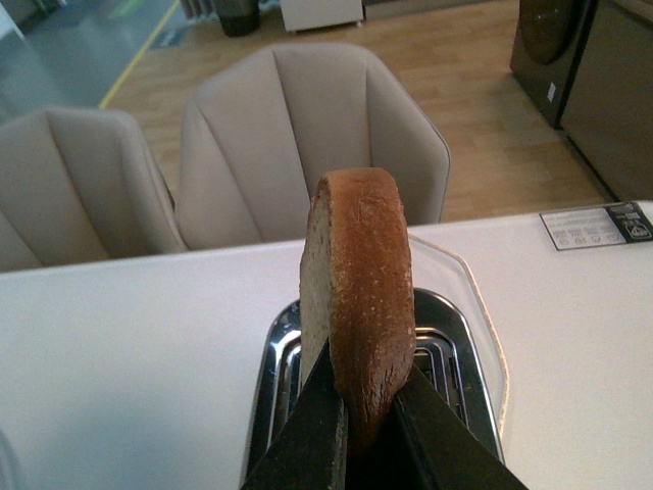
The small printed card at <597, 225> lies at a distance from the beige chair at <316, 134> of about 479 mm.
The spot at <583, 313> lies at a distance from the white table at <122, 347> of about 599 mm.
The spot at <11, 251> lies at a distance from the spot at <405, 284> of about 943 mm.
